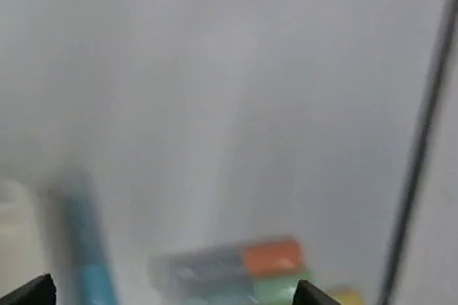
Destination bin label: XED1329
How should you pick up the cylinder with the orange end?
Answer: Grip it gently across its narrow width so that it doesn't roll away.
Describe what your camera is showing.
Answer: It is a blurry view of a pale grey surface with a blue stick-like object and a whitish object at the left, a few cylinders with orange, green and yellow parts near the bottom, and a dark line down the right side.
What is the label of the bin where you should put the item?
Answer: XED1329
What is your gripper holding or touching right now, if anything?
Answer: Nothing that can be seen
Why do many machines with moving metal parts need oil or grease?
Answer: Lubrication reduces friction between the parts, so they wear less and stay cooler.
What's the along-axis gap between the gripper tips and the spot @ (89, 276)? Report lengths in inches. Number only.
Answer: 5.2
